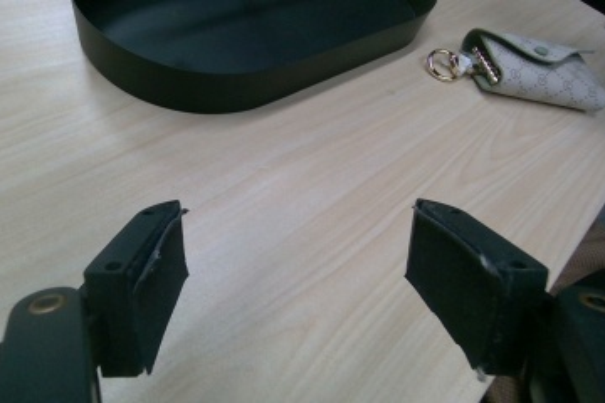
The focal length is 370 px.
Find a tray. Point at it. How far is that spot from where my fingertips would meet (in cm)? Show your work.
Where the fingertips would meet: at (293, 225), depth ≈ 11.4 cm
Tray: at (242, 79), depth ≈ 19.7 cm
Ahead = object depth - fingertip depth = 19.7 - 11.4 = 8.3 cm
Right of the fingertips ≈ -2.0 cm
Down from the fingertips ≈ -7.3 cm
Distance = √(ahead² + right² + down²) = √(8.3² + (-2.0)² + (-7.3)²) = 11.2 cm
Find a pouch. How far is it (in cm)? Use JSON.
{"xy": [545, 71], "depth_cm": 28.0}
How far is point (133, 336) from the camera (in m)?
0.07
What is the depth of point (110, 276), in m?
0.07
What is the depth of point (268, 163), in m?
0.20
